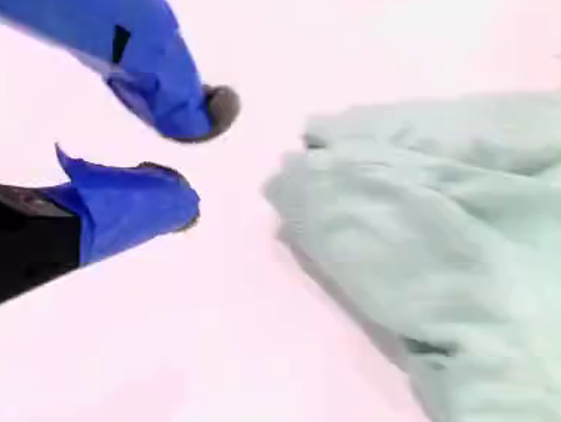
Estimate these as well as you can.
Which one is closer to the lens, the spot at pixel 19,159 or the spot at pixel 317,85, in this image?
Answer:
spot at pixel 317,85
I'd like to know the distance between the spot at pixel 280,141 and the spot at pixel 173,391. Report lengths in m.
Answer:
0.130
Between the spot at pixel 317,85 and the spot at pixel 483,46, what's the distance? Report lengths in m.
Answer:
0.077
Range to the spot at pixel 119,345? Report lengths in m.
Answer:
0.265
